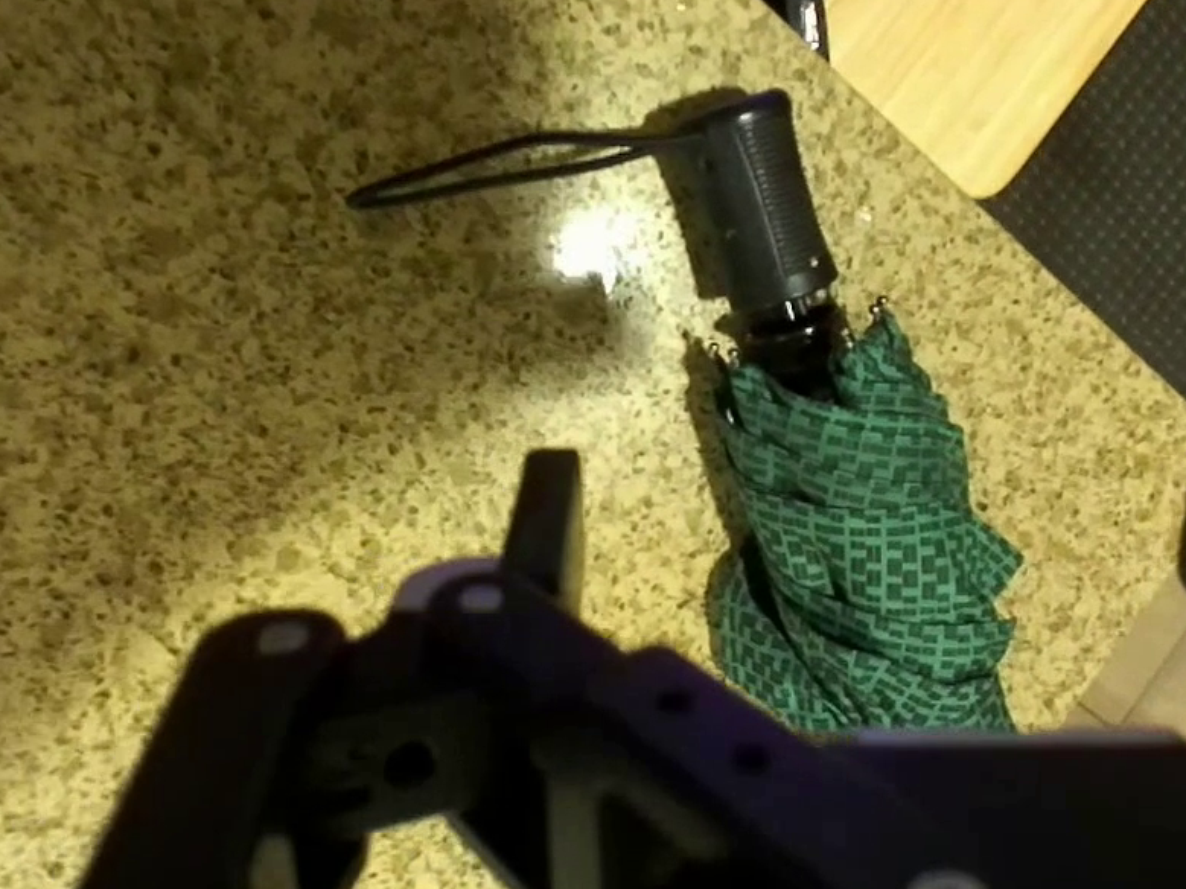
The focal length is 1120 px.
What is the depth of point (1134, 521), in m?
0.41
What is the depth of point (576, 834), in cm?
9.9
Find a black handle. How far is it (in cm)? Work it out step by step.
Location: (768, 235)
Endpoints: (732, 105), (787, 303)
Apparent size = √((787 − 732)² + (303 − 105)²) = 205 px
Physical size ≈ 5.7 cm
Distance from the camera = focal length × physical size / apparent size = 1120 × 5.7 / 205 = 31.1 cm
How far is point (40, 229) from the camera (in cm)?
29.2
